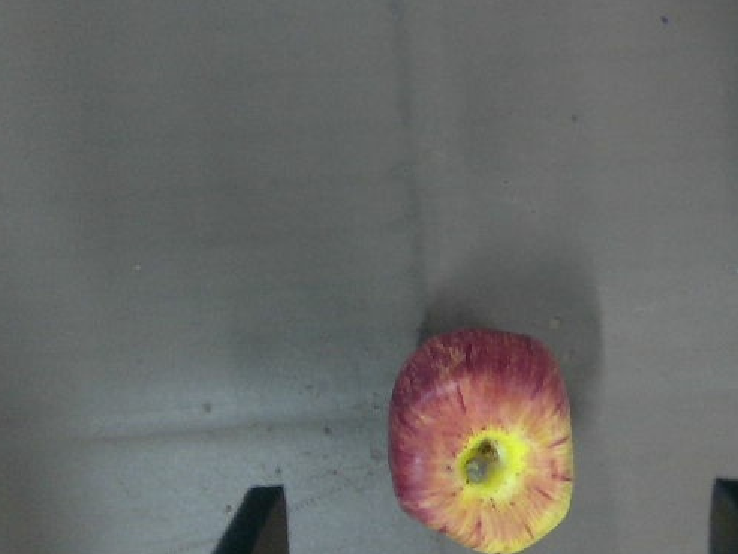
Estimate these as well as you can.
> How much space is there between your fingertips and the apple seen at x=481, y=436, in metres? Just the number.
0.057
